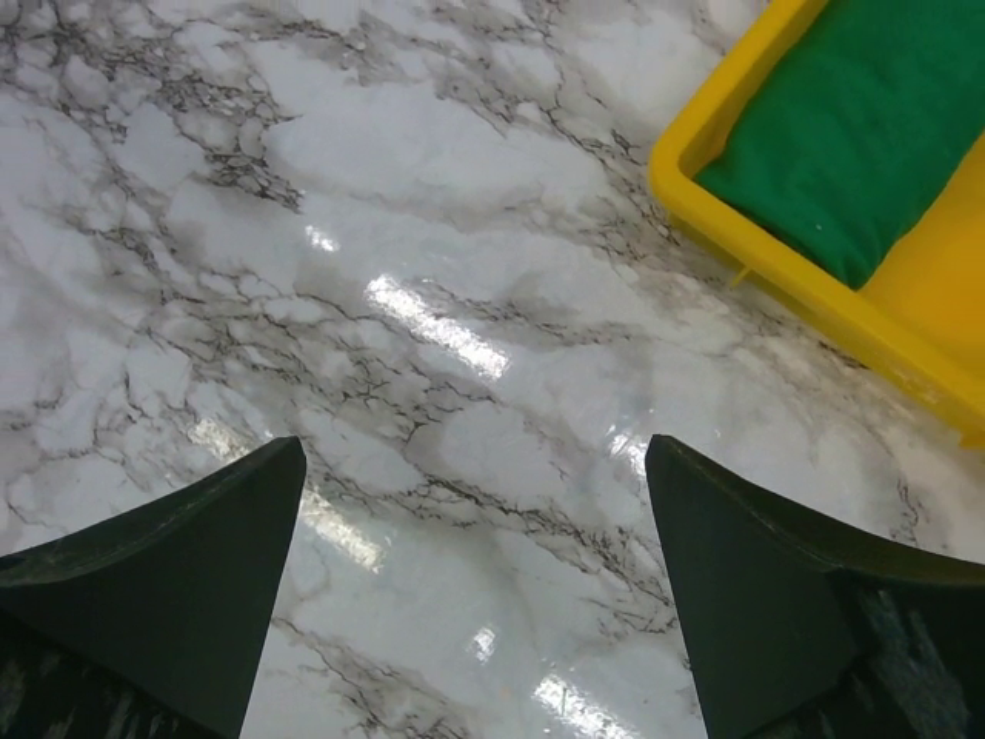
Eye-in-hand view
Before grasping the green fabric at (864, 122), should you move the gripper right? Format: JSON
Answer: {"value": true}
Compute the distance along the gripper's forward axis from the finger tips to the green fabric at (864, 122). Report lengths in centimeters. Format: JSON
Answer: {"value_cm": 15.3}
